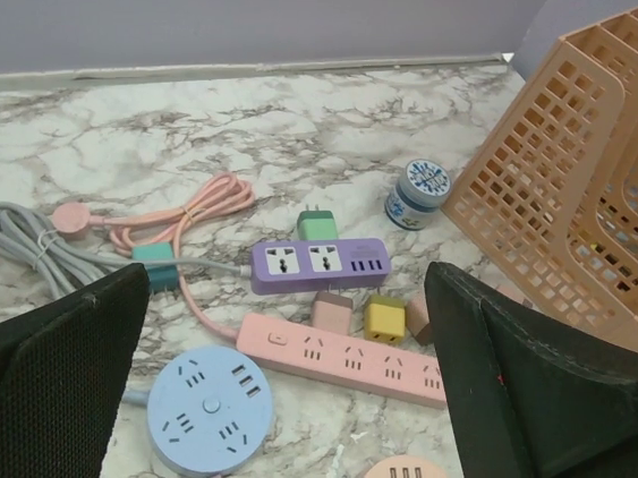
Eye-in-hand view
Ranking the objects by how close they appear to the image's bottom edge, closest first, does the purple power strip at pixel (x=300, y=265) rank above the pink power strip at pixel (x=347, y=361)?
No
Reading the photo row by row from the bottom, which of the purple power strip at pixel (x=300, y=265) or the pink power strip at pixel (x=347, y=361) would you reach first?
The pink power strip
